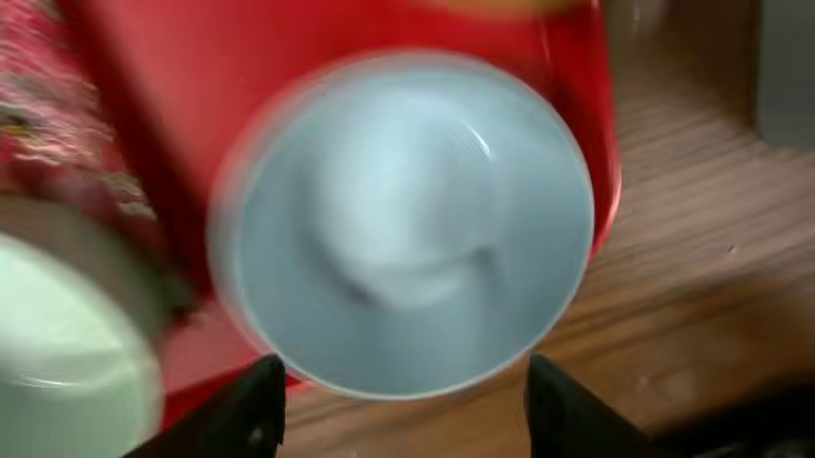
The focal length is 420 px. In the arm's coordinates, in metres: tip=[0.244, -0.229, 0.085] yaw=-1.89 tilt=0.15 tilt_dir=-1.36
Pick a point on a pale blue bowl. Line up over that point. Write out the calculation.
Pale blue bowl: at (401, 222)
Going straight down, the gripper lands at: (378, 232)
Gap right in the picture ~ 0.009 m
Gap up in the picture ~ 0.004 m
Picture right, in the arm's axes = (cos(yaw), sin(yaw)) = (cos(-1.89), sin(-1.89)) = (-0.314, -0.949)
Picture up, in the arm's axes = (-sin(yaw), cos(yaw)) = (0.949, -0.314)
Move = gap right * picture right + gap up * picture up = 0.009 * (-0.314, -0.949) + 0.004 * (0.949, -0.314) = (0.001, -0.010) m
New position = tip + move = (0.244, -0.229) + (0.001, -0.010) = (0.245, -0.239) m
Length of the move = sqrt(0.001**2 + (-0.010)**2) = 0.010 m
Lined up already (within 0.02 m)? 0.010 < 0.02, so yes
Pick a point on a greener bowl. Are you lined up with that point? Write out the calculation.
Greener bowl: at (51, 332)
Going straight down, the gripper lands at: (378, 232)
Gap right in the picture ~ -0.139 m
Gap up in the picture ~ -0.039 m
Picture right, in the arm's axes = (cos(yaw), sin(yaw)) = (cos(-1.89), sin(-1.89)) = (-0.314, -0.949)
Picture up, in the arm's axes = (-sin(yaw), cos(yaw)) = (0.949, -0.314)
Move = gap right * picture right + gap up * picture up = -0.139 * (-0.314, -0.949) + (-0.039) * (0.949, -0.314) = (0.007, 0.144) m
New position = tip + move = (0.244, -0.229) + (0.007, 0.144) = (0.251, -0.085) m
Length of the move = sqrt(0.007**2 + 0.144**2) = 0.144 m
Lined up (within 0.02 m)? 0.144 >= 0.02, so no
